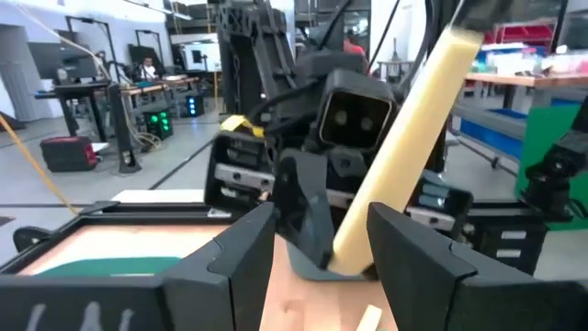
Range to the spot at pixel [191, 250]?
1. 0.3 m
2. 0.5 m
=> 2.
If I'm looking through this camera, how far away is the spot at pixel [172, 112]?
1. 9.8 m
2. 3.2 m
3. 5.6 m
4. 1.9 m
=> 3.
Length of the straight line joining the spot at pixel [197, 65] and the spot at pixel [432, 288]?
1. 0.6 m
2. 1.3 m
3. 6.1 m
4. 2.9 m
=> 3.
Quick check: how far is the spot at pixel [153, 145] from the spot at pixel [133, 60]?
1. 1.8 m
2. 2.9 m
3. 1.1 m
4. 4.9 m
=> 1.
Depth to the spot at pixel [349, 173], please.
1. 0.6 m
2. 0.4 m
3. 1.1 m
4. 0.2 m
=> 4.
